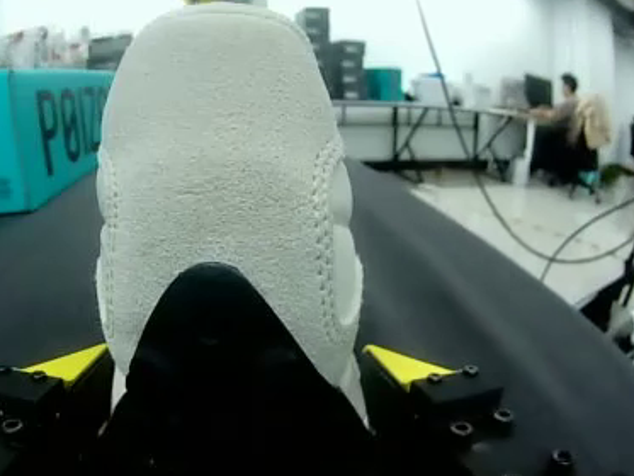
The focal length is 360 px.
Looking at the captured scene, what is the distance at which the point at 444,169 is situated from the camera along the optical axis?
3631 millimetres

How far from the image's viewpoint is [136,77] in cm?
6.5

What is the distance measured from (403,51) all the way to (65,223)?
3381mm

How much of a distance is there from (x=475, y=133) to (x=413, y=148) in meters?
0.821

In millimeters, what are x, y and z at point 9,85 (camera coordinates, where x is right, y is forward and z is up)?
(-292, 230, 150)

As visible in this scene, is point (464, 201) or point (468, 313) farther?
point (464, 201)

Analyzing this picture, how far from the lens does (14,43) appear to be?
81.24 inches

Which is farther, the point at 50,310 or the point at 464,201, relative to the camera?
the point at 464,201

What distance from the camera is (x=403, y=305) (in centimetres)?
18.3

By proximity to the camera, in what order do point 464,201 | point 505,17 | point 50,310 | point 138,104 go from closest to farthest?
point 138,104 < point 50,310 < point 464,201 < point 505,17

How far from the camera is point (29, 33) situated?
208.6cm

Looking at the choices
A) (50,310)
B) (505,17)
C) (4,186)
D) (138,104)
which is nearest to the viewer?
(138,104)

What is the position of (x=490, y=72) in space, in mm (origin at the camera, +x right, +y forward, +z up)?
(1990, 3311, 1719)

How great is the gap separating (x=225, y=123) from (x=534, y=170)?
438.5 centimetres

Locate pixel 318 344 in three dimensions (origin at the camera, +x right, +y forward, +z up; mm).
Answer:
(1, 76, -23)

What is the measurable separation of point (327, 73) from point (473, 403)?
9.404ft

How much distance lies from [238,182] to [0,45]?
12.816 ft

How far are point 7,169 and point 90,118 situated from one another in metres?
0.213

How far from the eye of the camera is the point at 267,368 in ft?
0.232

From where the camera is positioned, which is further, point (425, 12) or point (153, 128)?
point (425, 12)

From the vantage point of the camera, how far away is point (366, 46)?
2.880 metres

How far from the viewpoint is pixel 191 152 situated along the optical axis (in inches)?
2.64

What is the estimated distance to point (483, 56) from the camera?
3.224 meters
